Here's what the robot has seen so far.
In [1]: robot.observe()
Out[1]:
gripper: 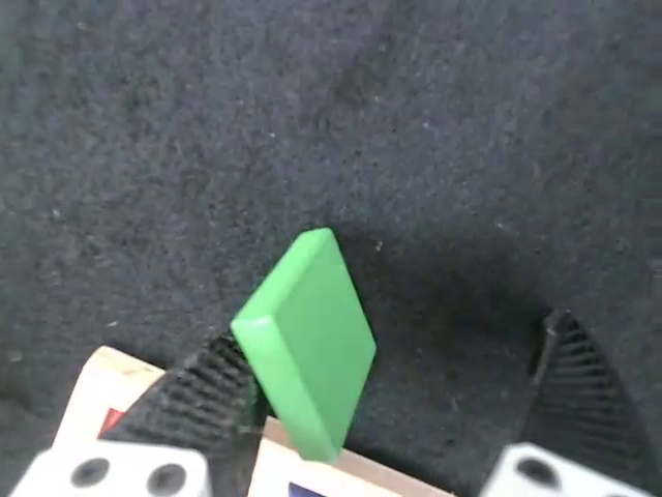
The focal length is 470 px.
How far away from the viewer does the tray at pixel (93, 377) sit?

121 millimeters

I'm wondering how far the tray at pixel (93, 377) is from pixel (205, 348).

40 millimeters

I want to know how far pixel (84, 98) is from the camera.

105 millimeters

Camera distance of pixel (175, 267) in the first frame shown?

118 millimeters

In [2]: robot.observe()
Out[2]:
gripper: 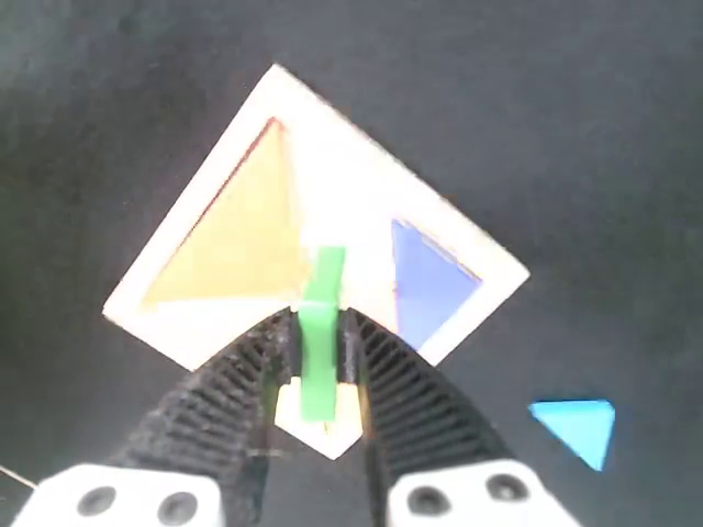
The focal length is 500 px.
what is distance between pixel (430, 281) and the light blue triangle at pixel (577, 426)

99 millimeters

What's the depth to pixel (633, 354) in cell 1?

124 millimeters

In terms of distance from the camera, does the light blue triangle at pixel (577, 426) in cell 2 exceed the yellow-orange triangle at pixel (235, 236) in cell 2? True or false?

True

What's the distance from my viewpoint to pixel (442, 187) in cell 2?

190 millimeters

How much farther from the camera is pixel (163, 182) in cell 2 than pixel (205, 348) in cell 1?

86 millimeters

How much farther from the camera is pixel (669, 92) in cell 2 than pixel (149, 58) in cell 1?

77 millimeters

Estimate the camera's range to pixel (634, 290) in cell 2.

206 millimeters

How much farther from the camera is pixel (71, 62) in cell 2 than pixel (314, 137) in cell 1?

67 millimeters

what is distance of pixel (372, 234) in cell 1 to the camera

114 millimeters

